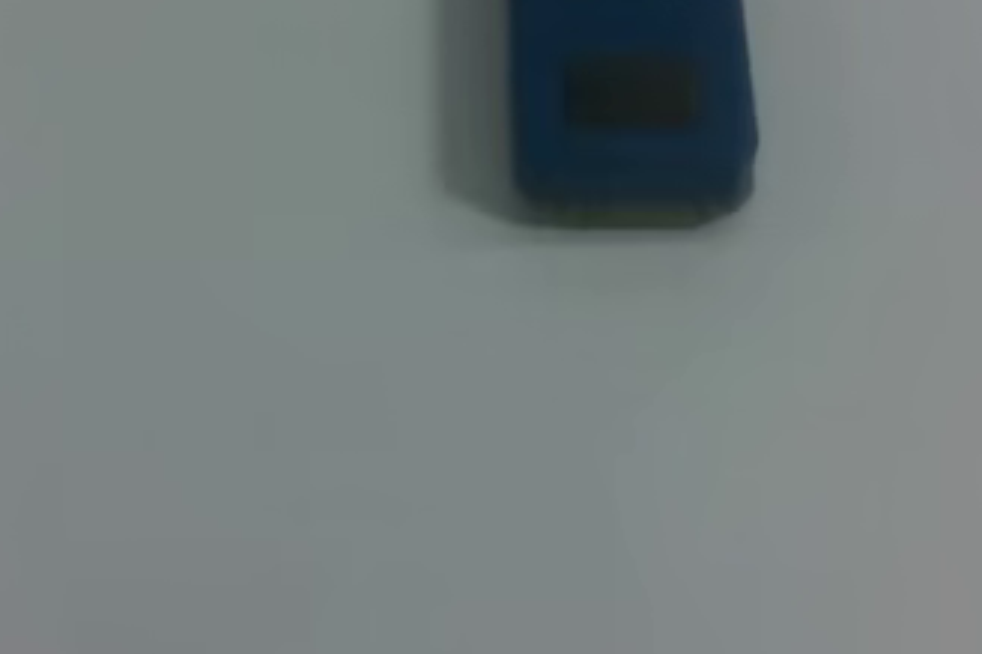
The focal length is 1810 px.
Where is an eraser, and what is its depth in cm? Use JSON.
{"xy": [625, 13], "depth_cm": 41.6}
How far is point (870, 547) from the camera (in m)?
0.371
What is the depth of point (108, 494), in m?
0.378
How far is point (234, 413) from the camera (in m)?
0.387
